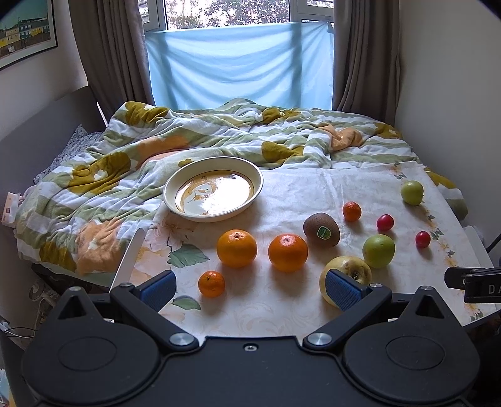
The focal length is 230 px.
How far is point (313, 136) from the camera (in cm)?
92.5
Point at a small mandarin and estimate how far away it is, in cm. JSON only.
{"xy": [211, 283], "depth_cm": 29.7}
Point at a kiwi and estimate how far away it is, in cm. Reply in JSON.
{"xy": [321, 229], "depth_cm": 34.1}
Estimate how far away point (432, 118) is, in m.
0.851
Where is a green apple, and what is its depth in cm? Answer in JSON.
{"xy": [379, 251], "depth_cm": 30.0}
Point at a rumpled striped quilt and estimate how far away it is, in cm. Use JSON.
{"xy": [126, 175], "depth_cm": 92.1}
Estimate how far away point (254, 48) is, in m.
1.255
